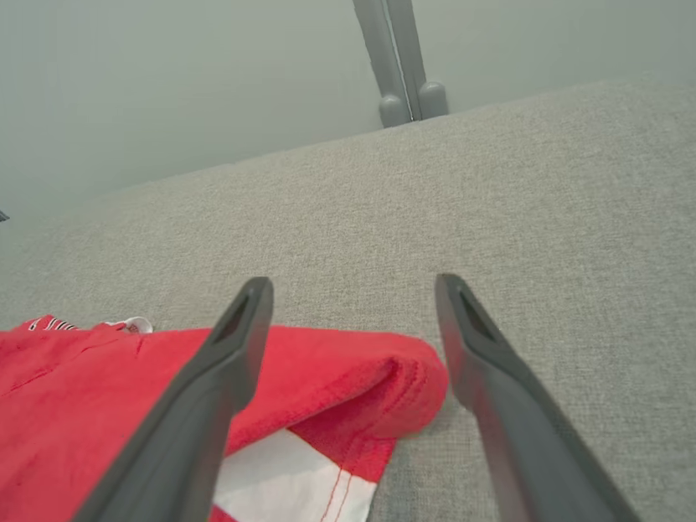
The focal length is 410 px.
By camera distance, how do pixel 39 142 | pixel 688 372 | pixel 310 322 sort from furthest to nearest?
1. pixel 39 142
2. pixel 310 322
3. pixel 688 372

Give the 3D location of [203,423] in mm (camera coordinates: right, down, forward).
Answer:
(-24, 27, 69)

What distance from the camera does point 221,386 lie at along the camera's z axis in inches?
3.03

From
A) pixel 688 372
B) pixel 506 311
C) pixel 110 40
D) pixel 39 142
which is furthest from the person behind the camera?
pixel 39 142

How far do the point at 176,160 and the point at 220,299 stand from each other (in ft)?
2.017

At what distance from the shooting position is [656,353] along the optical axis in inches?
6.83

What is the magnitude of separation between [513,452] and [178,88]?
0.748m

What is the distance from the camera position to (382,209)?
283mm

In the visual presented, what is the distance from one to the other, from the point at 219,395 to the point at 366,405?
0.339 feet

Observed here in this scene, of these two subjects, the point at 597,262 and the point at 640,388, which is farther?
the point at 597,262

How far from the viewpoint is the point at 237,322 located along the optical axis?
0.304 feet

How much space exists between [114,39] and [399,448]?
719 millimetres

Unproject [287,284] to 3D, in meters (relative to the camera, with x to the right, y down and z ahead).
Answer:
(-0.038, 0.015, 0.261)

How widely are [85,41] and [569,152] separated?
0.713 meters

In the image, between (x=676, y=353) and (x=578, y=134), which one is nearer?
(x=676, y=353)

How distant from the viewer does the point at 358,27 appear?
572 mm

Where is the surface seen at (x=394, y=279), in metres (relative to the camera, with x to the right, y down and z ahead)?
(0.027, 0.011, 0.238)

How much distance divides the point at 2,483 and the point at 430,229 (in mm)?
237

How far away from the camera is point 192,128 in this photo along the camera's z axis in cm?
73.0

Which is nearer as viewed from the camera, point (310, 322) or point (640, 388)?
point (640, 388)

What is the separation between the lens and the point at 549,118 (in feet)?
0.985

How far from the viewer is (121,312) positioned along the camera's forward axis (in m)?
0.296

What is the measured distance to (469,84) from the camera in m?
0.624
